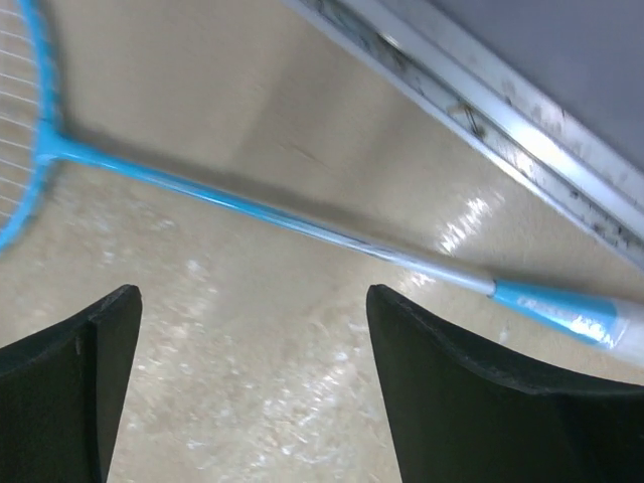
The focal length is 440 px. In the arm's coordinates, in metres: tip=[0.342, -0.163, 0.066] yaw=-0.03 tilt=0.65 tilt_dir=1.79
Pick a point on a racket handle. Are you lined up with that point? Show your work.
Racket handle: at (628, 329)
Spot straight below the gripper: (278, 247)
Gap right in the picture ≈ 0.146 m
Gap up in the picture ≈ -0.025 m
Picture right, in the arm's axes = (cos(yaw), sin(yaw)) = (cos(-0.03), sin(-0.03)) = (1.000, -0.030)
Picture up, in the arm's axes = (-sin(yaw), cos(yaw)) = (0.030, 1.000)
Move = gap right × picture right + gap up × picture up = 0.146 × (1.000, -0.030) + (-0.025) × (0.030, 1.000) = (0.145, -0.029) m
Goal = tip + move = (0.342, -0.163) + (0.145, -0.029) = (0.487, -0.192) m
Length of the move = √(0.145² + (-0.029)²) = 0.148 m
Lined up (within 0.02 m)? 0.148 ≥ 0.02, so no
